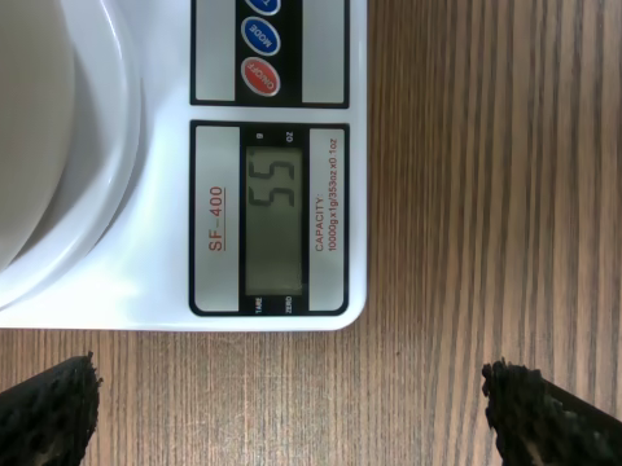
Estimate the distance from the camera to the point at 531,356. Tell me briefly.
Somewhere near 16.3 cm.
How far off is the point at 610,67 from whoever took this picture? Tell me briefly.
16.2 cm or so.
Taking 20 cm as the threshold, is the point at 21,141 beyond it from the camera? Reply YES or NO.
NO
Quick one: depth of the point at 188,445? Tell me briefly.
About 16.7 cm.
Can you tell how far the point at 493,264 is from the camera? Tell me briefly.
The point at 493,264 sits about 16.4 cm away.
Can you estimate how far the point at 62,30 is from the point at 21,141? Tell me briefly.
It's about 3.6 cm.
So how far away from us is the point at 62,30 in this picture? Tell me briefly.
Maybe 10.4 cm.
Report the point-to-point distance between the point at 493,264 and the point at 188,445. Tell me briefly.
Estimated: 14.0 cm.
